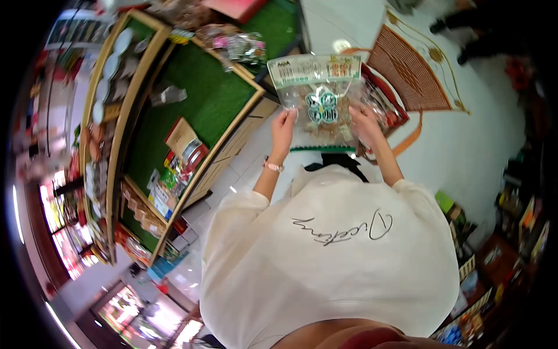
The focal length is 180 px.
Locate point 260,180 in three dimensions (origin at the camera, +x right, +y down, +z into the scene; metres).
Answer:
(-0.056, 0.014, 0.446)

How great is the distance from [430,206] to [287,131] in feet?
1.20

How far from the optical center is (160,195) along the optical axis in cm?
98.4

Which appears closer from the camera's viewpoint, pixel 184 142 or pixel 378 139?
pixel 378 139

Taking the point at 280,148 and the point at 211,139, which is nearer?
the point at 280,148

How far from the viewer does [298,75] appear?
14.73 inches

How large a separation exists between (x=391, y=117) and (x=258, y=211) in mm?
847

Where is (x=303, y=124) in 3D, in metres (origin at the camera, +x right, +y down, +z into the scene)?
(0.056, -0.140, 0.472)

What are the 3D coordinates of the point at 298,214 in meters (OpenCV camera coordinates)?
(0.027, 0.069, 0.307)

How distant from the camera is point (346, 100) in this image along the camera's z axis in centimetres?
39.8

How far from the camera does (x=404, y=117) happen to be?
0.72 meters

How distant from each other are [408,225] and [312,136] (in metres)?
0.35

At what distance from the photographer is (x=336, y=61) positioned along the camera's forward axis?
328 mm

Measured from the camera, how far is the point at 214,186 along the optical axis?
5.586 ft

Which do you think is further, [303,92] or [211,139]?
[211,139]

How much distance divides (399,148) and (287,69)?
2.082 feet

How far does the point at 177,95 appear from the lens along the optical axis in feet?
2.57

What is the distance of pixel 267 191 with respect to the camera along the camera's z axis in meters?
0.45

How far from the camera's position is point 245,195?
1.437ft

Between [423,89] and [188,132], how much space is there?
1.15 meters

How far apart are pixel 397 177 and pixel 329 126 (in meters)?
0.22
